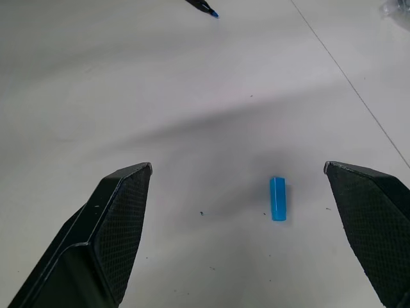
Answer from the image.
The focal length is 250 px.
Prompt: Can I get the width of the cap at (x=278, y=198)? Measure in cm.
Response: 1.2 centimeters

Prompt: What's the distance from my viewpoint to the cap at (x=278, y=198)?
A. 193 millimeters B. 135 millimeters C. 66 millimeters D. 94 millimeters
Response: A. 193 millimeters

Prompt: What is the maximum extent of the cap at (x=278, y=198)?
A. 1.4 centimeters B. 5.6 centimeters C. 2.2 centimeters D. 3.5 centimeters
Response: D. 3.5 centimeters

